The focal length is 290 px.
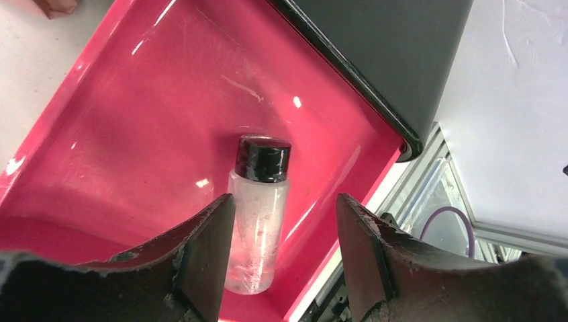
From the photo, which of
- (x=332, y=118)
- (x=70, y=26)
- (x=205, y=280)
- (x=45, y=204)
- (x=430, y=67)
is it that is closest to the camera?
(x=205, y=280)

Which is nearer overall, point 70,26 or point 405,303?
point 405,303

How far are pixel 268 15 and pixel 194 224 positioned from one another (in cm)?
11.5

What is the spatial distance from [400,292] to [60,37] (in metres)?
0.273

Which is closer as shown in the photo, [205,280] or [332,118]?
[205,280]

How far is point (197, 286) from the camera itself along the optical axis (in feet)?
0.279

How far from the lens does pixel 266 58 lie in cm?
16.8

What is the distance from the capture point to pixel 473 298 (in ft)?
0.149

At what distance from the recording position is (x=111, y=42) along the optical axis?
4.44 inches

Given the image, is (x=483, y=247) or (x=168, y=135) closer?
(x=168, y=135)

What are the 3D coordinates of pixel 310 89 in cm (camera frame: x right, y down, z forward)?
(1.7, -4.5, 18.3)

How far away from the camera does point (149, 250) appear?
77 mm

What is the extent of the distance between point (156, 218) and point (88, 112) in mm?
65

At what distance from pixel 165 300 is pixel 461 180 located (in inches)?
26.09

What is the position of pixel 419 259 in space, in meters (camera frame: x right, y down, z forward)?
(0.031, 0.022, 0.065)

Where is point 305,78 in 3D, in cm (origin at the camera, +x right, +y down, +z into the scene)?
(1.3, -5.1, 17.9)

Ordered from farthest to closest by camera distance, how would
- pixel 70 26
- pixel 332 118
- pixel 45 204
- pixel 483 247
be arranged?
pixel 483 247, pixel 70 26, pixel 332 118, pixel 45 204

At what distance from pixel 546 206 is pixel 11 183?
0.704 m

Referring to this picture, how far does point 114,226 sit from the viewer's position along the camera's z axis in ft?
0.504

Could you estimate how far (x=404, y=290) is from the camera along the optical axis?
63 mm

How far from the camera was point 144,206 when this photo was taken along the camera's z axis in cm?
15.9

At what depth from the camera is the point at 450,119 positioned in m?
0.515

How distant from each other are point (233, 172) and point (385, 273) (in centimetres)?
10.5
